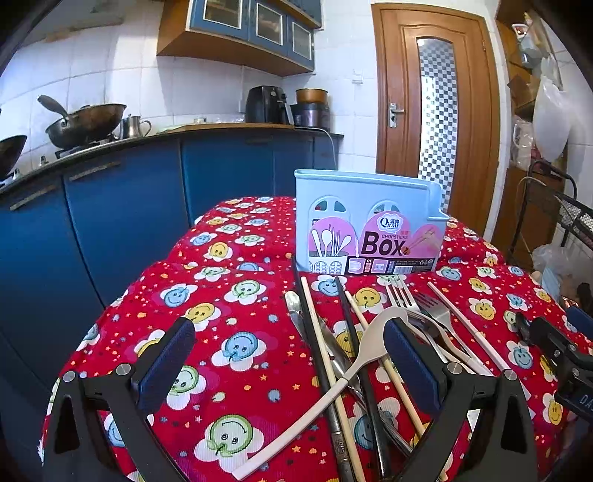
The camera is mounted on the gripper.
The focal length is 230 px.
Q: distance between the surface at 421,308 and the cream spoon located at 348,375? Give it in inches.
4.3
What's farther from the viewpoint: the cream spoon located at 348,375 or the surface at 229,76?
surface at 229,76
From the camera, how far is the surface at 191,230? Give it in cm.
35.7
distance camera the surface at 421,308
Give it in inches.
7.4
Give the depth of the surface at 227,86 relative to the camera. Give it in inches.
44.2
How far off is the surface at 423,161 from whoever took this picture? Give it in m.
1.247
